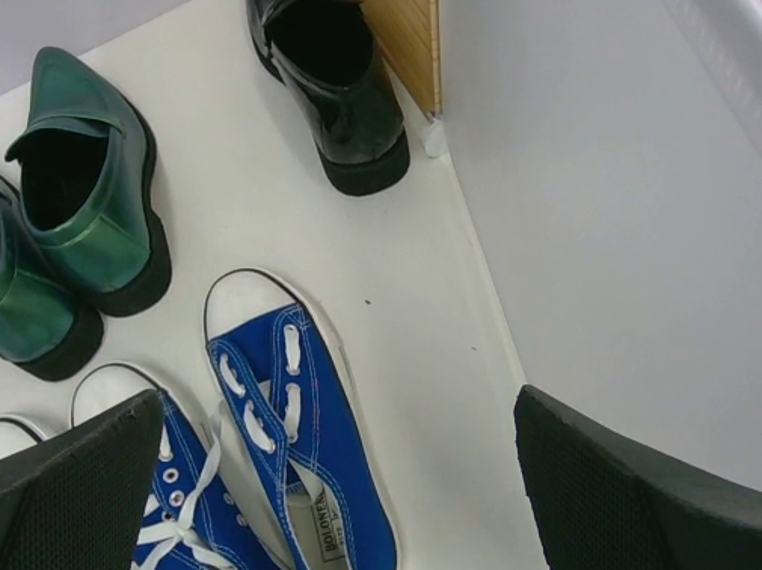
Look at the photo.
Which way do you shift the gripper sideways to narrow the gap between it and the blue canvas sneaker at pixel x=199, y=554?
Answer: left
Is the shoe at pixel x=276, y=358 farther right than the robot hand? Answer yes or no.
Answer: No
Image question: is the blue canvas sneaker up or down from the shoe?
Answer: down
